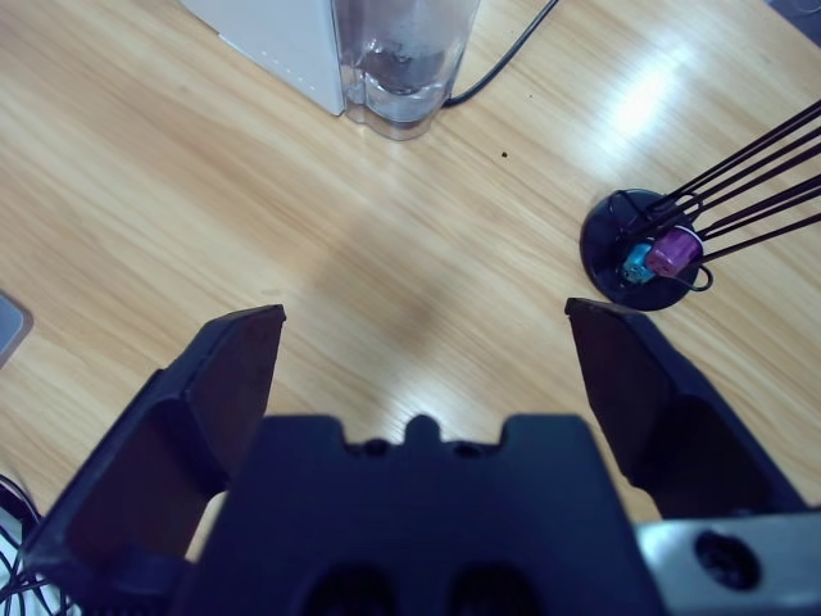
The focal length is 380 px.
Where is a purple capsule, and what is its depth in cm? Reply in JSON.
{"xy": [680, 247], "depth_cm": 26.4}
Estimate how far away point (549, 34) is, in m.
0.36
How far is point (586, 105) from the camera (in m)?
0.36
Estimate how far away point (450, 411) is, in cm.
31.1
